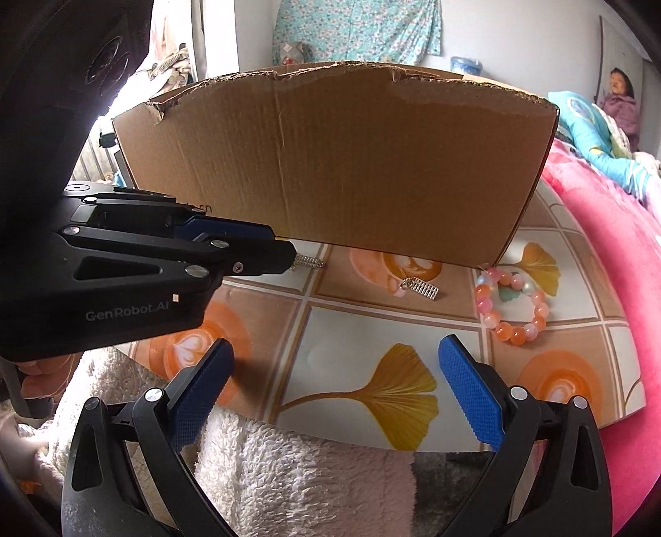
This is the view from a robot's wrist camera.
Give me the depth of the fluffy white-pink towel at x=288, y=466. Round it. approximately 8 cm
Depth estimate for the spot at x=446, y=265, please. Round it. approximately 15 cm
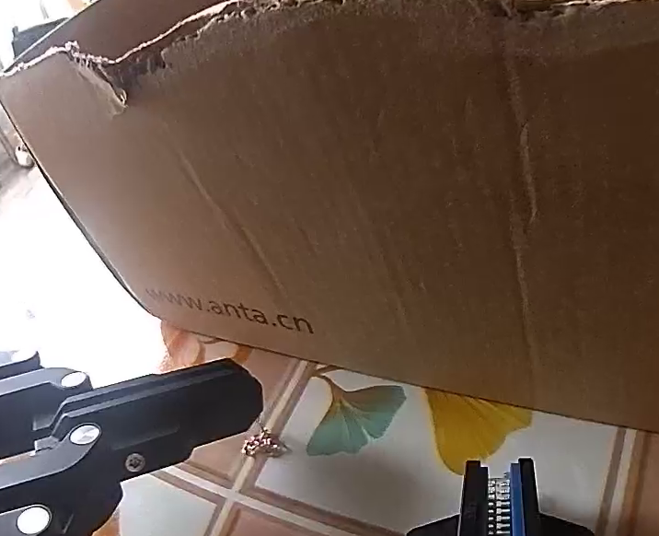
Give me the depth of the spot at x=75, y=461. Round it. approximately 13 cm
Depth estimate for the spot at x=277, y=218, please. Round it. approximately 13 cm
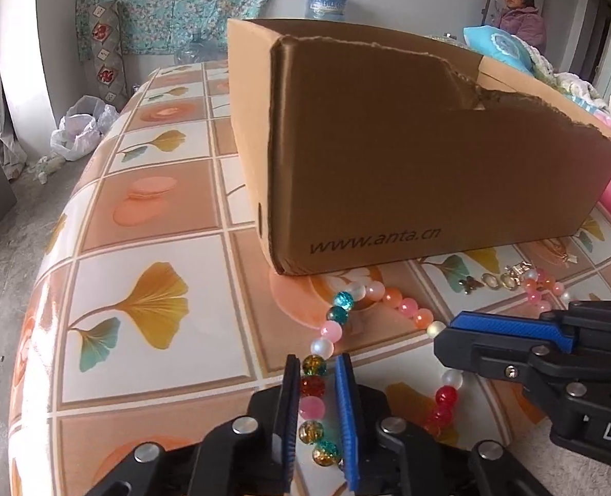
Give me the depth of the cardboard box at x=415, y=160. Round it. approximately 13 cm
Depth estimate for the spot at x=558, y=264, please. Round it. approximately 21 cm
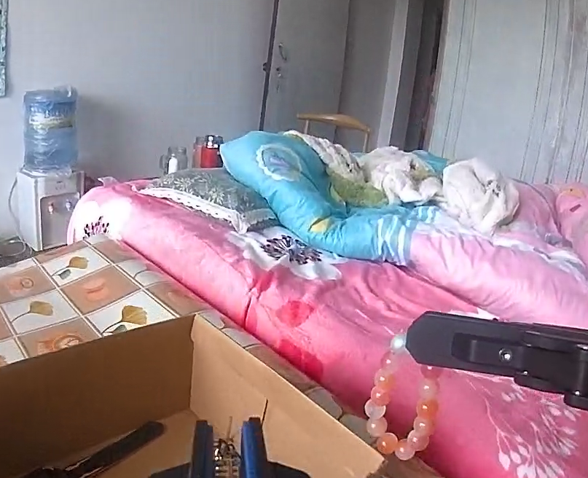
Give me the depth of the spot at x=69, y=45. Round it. approximately 191 cm
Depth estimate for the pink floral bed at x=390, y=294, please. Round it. approximately 72 cm
